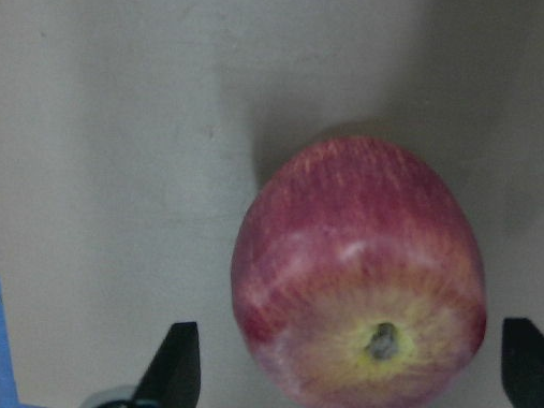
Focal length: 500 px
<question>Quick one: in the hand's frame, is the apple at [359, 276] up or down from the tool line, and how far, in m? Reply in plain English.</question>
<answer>Target offset 0.032 m up.</answer>
